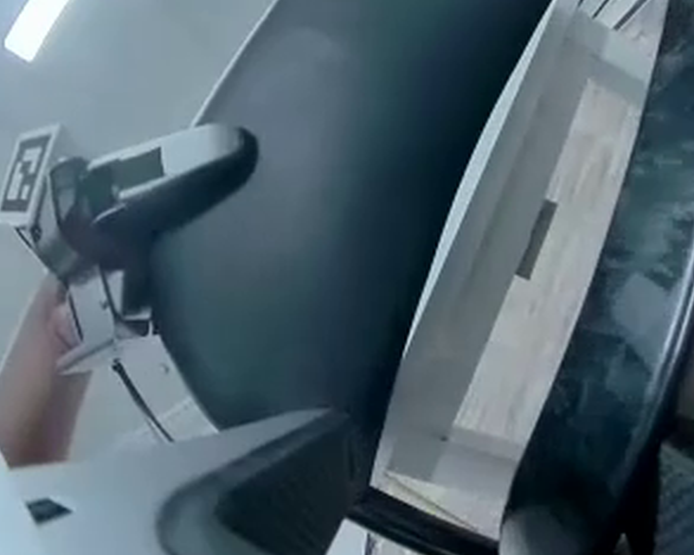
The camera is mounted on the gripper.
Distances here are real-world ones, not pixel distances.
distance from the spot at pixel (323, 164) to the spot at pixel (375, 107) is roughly 4.7 cm
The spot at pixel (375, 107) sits 20.5 cm from the camera.
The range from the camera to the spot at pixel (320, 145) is 21.3 cm.
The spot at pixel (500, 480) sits 33.2 cm from the camera.
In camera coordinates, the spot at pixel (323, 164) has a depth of 21.2 cm.
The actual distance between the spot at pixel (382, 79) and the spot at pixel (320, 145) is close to 5.6 cm.
